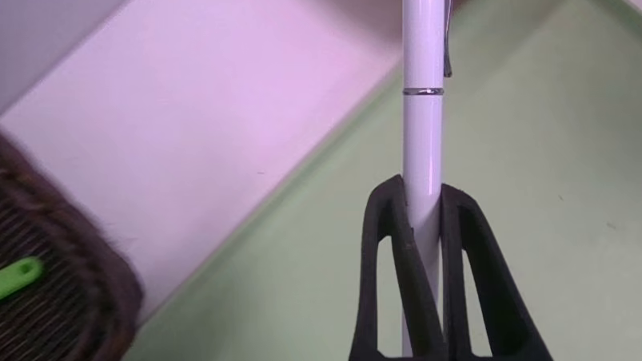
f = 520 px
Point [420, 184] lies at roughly 0.10 metres from the camera.
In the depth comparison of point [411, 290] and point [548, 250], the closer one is point [411, 290].
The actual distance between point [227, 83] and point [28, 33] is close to 0.11 metres.
